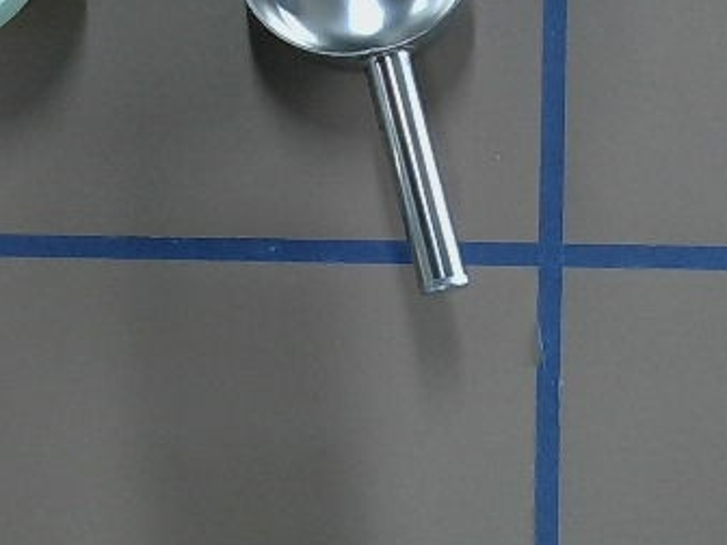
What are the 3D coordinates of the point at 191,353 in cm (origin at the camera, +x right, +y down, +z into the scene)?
(-7.5, 3.5, 43.4)

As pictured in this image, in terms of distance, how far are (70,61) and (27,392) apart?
147 mm

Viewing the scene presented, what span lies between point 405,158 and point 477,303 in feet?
0.27

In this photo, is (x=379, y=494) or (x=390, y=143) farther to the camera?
(x=379, y=494)

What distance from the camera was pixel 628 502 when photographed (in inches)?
16.68

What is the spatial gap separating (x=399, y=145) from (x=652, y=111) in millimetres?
119

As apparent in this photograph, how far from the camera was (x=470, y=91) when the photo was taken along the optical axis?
0.43m

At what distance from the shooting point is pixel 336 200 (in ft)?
1.42

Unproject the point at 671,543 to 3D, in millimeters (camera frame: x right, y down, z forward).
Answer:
(128, 113, 423)

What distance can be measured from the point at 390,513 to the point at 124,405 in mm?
124

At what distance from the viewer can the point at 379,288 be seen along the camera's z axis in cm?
43.0

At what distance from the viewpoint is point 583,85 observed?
42.6 cm

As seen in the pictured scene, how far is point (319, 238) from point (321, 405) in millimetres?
71

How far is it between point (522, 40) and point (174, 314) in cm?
19.2

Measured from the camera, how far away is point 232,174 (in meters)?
0.43

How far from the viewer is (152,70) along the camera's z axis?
0.44 metres

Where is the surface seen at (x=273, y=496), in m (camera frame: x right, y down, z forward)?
(-0.039, 0.096, 0.432)

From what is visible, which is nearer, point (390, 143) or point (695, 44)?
point (390, 143)

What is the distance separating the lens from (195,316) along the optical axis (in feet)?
1.43

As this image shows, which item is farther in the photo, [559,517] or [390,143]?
[559,517]

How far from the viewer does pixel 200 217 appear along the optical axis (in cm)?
43.4
